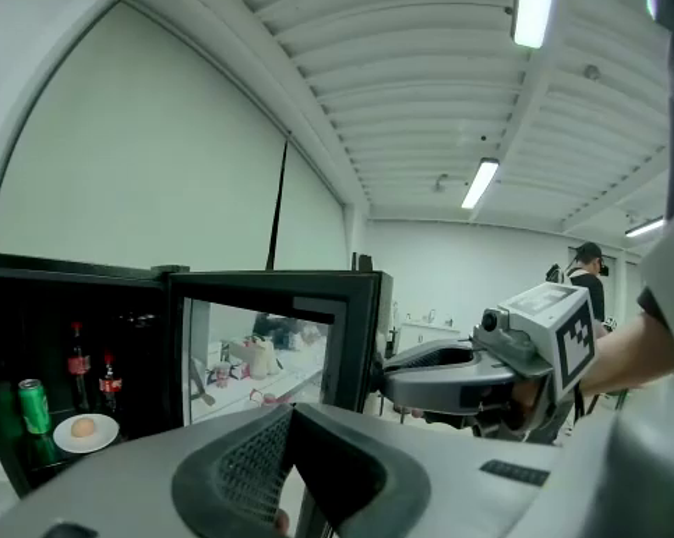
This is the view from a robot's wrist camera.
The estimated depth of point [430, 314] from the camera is 3.754 meters.
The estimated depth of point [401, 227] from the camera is 4.228 meters.
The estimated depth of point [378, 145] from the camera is 2.543 meters.
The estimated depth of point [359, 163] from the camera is 2.968 meters.
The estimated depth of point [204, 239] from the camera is 1.138 meters.
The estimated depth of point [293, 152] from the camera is 2.059 meters.
